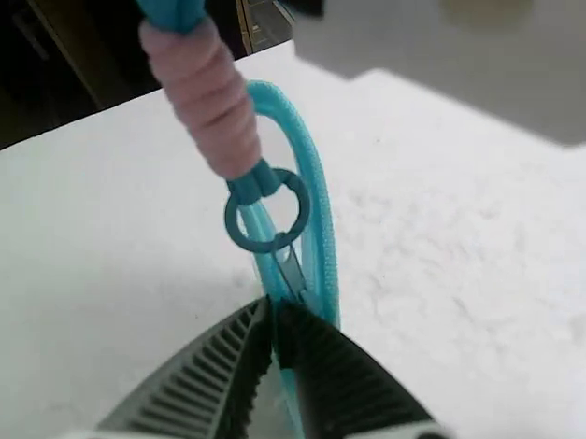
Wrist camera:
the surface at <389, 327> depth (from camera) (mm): 330
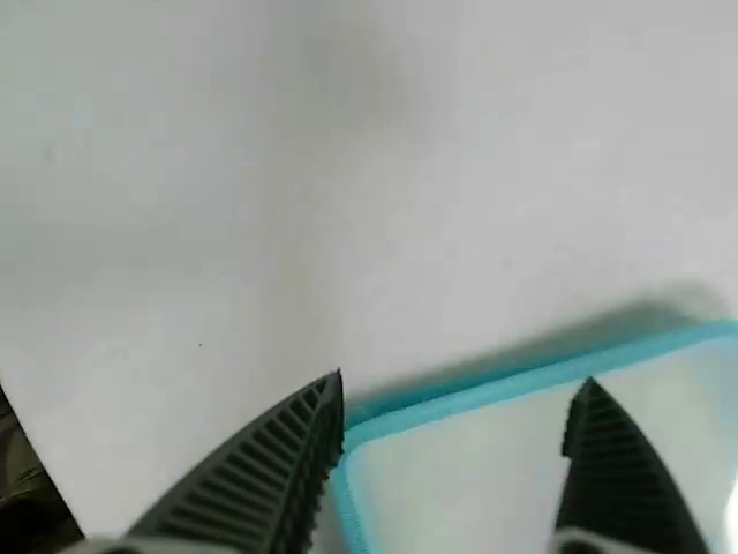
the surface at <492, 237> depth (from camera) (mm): 289
